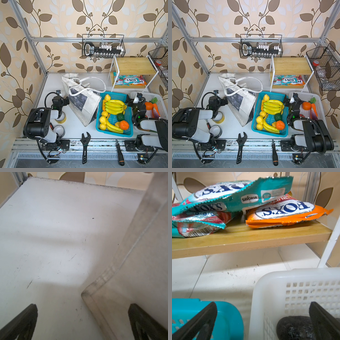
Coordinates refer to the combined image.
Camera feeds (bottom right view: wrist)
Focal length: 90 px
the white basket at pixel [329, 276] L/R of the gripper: right
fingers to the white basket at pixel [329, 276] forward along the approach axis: 5.5 cm
